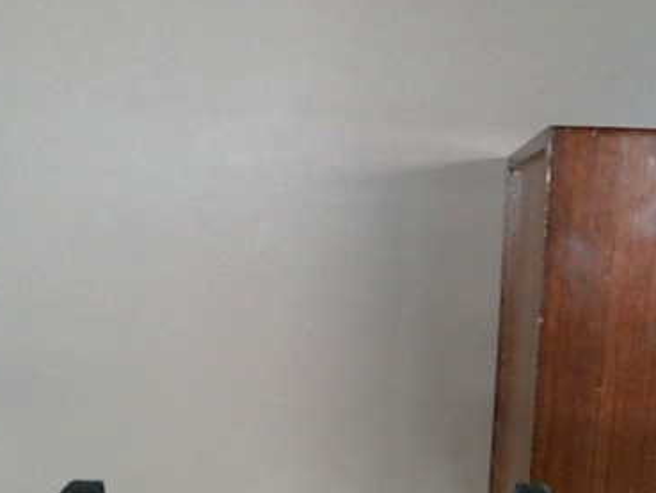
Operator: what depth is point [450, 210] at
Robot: Roughly 60.8 centimetres.
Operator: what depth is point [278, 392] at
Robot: Roughly 63.6 centimetres.
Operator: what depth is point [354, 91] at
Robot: Roughly 61.7 centimetres.
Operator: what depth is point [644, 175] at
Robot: Roughly 38.5 centimetres.
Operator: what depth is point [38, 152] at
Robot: Roughly 66.0 centimetres.
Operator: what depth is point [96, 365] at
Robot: Roughly 66.0 centimetres.
